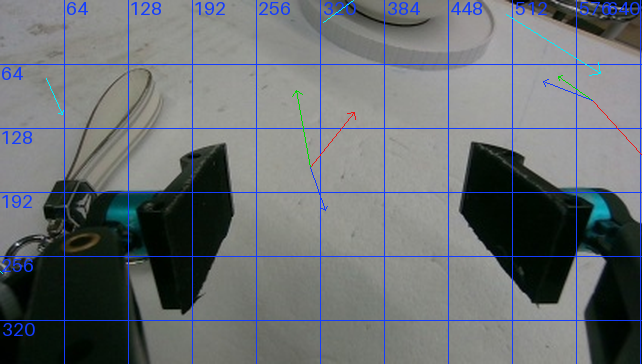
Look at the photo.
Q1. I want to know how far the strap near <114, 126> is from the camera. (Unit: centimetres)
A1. 15.6

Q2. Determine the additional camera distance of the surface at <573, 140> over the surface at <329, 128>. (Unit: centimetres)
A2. 2.9

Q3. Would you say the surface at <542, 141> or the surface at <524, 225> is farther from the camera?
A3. surface at <542, 141>

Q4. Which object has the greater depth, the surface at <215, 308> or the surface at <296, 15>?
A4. surface at <296, 15>

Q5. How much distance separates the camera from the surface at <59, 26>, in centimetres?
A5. 21.5

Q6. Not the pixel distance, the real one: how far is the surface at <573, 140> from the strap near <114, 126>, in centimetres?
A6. 27.7

